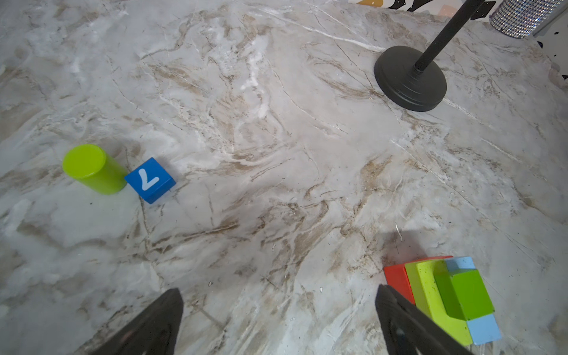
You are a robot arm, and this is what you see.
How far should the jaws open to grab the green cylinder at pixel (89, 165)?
0.030 metres
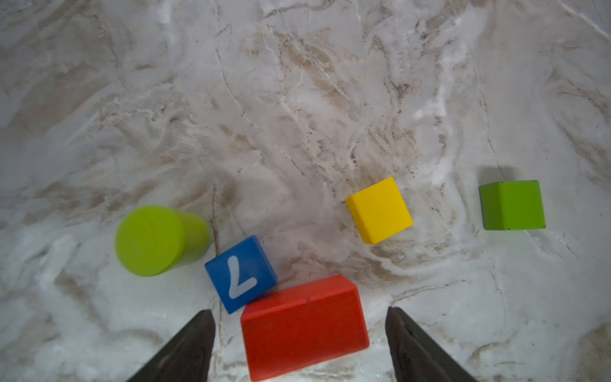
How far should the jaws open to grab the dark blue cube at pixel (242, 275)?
0.031 metres
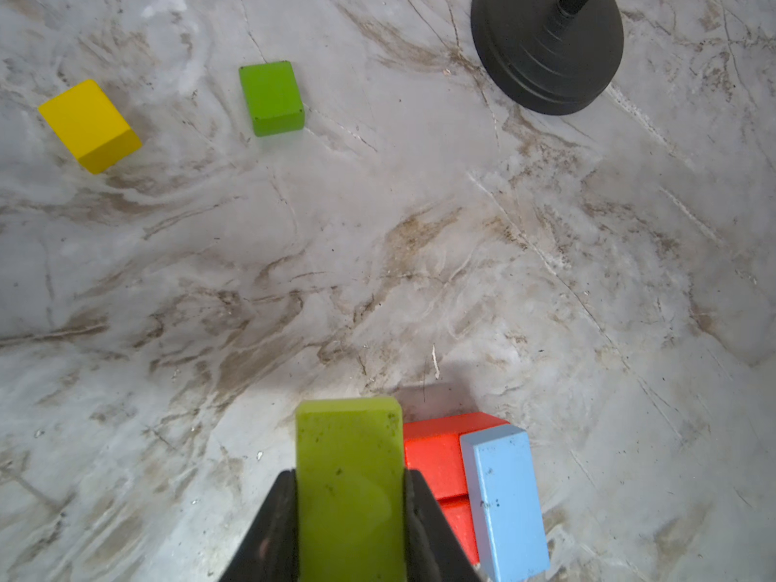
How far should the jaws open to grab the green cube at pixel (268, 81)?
0.029 metres
